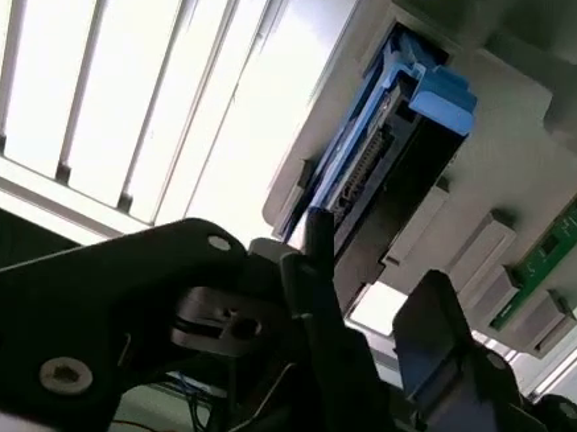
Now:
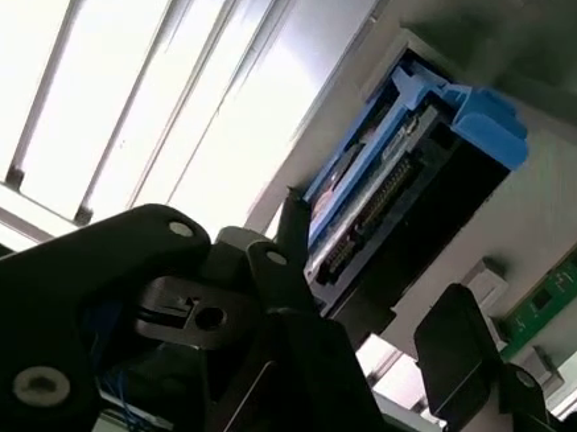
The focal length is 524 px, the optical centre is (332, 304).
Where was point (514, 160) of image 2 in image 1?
[465, 128]
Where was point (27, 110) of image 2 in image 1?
[67, 112]
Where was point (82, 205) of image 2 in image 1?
[123, 193]
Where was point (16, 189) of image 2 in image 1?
[65, 184]
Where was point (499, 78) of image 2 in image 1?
[489, 37]
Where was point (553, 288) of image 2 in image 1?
[561, 233]
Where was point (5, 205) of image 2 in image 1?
[57, 198]
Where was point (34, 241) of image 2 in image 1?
[85, 228]
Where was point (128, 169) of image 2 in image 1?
[159, 156]
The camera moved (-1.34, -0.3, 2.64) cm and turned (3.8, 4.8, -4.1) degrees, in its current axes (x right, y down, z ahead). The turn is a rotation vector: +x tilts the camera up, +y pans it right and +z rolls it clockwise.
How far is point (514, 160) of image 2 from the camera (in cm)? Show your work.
Match in image 1: (465, 128)
Lens distortion: small
Corrected for the turn = (465, 128) rotated by (-3.8, -4.8, 4.1) degrees = (428, 177)
Parallax in x = 428 - 514 = -86 px
Pixels from centre = 428 - 332 = 96 px
Depth = (focal length × move right - pixels from centre × move ahead) / parallax = (524 × (-1.34) - 96 × 2.64) / (-86) = (-702.16 - 253.44) / (-86) = -955.6 / (-86) = 11.1 cm
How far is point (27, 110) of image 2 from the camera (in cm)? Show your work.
Match in image 1: (67, 112)
Lens distortion: small
Corrected for the turn = (67, 112) rotated by (-3.8, -4.8, 4.1) degrees = (30, 122)
Parallax in y = 122 - 110 = 12 px
Pixels from centre = 122 - 304 = -182 px
Depth = (focal length × move down - pixels from centre × move ahead) / parallax = (524 × (-0.3) - (-182) × 2.64) / 12 = (-157.2 - (-480.48)) / 12 = 323.28 / 12 = 26.9 cm
